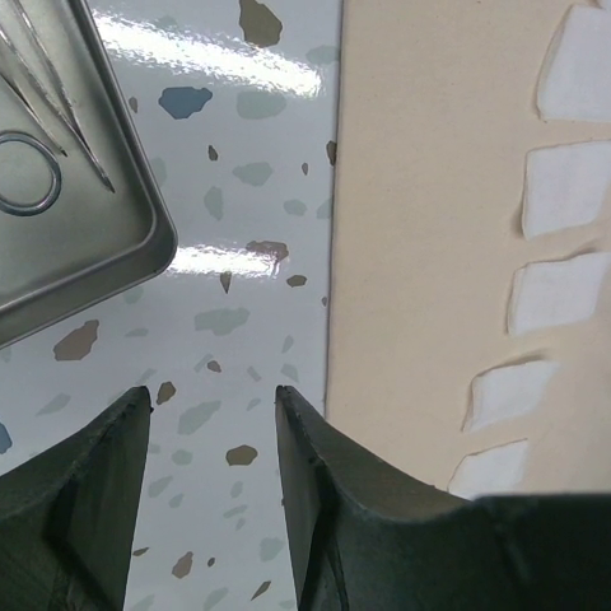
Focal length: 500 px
Q1. gripper has to go right for the tan cloth at (441, 126)? (yes/no)
A1. yes

Q2. Is the gripper going to be short of the tan cloth at (441, 126) even after moving 300 mm in the direction it points? (yes/no)
A2. no

